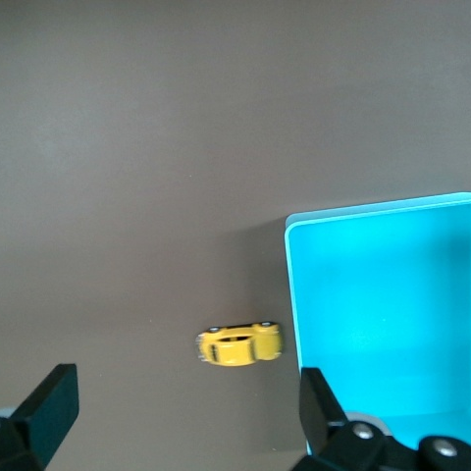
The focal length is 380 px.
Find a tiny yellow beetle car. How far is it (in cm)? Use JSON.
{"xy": [235, 345], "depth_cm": 48.1}
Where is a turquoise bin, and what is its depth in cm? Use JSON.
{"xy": [409, 288], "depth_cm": 48.4}
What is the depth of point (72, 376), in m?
0.145
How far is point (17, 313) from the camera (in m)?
0.538
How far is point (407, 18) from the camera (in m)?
0.419
